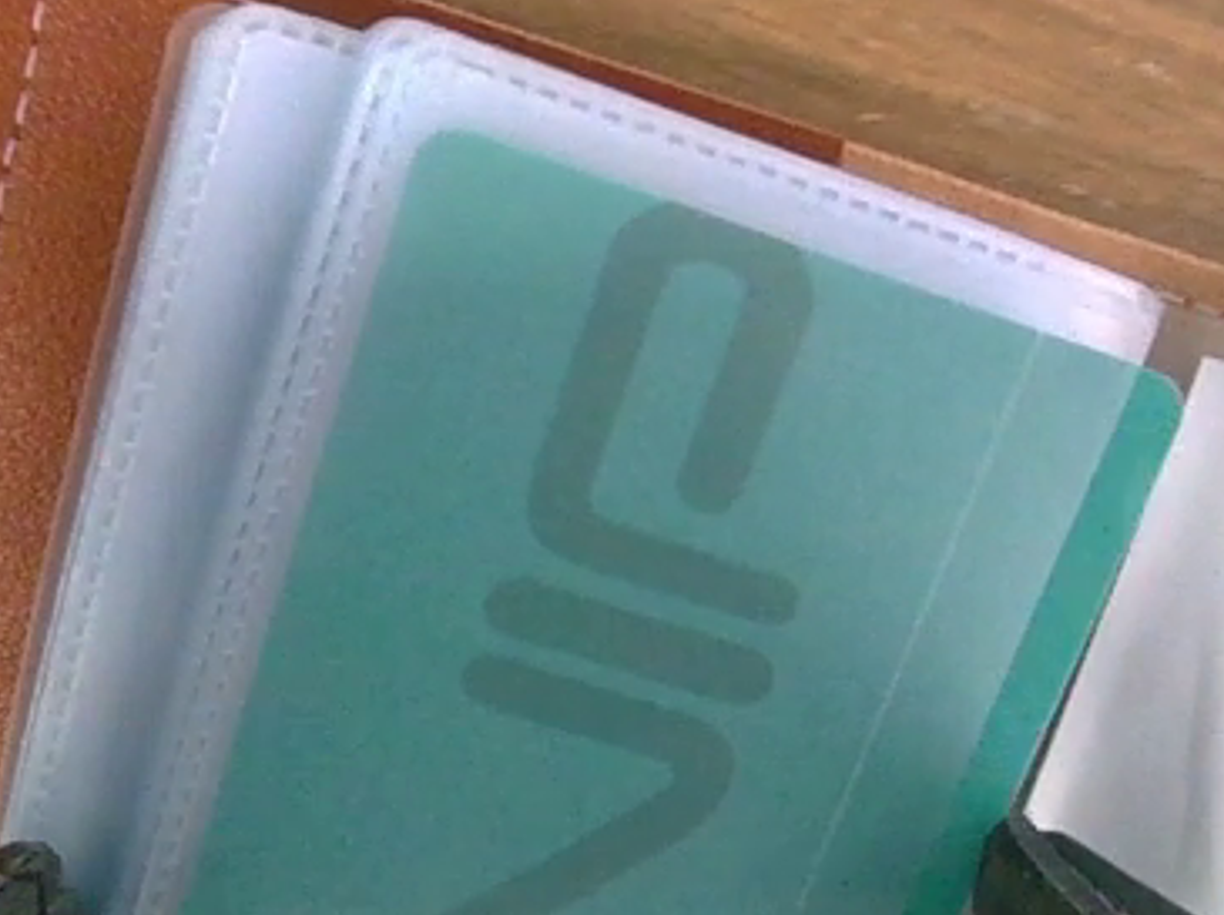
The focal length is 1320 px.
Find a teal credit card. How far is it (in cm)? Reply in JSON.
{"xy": [709, 544], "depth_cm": 8.8}
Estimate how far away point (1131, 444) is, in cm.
8.8
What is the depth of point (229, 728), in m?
0.089
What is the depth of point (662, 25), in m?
0.095
